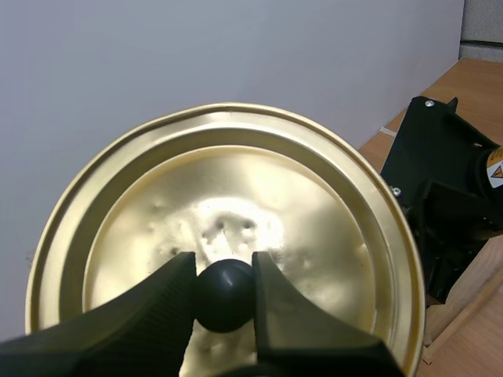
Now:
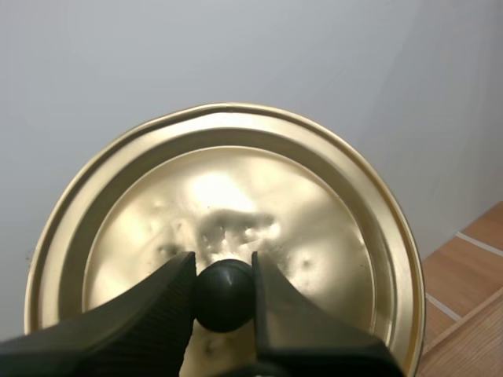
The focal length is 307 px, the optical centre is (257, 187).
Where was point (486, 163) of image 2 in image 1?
[415, 46]
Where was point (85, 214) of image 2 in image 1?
moved
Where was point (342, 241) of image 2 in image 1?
moved
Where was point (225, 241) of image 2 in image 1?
moved
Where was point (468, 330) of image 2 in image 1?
hidden
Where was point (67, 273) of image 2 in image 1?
moved
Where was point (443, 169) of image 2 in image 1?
[373, 49]
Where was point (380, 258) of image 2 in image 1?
moved
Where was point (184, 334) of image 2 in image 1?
on the gripper
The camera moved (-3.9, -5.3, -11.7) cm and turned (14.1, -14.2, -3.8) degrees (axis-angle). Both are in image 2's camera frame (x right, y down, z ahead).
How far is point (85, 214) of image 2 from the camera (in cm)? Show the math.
Same point in image 1: it moved, so can't triangulate
Estimated depth ~ 14.0 cm
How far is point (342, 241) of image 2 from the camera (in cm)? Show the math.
Same point in image 1: it moved, so can't triangulate
Estimated depth ~ 14.6 cm
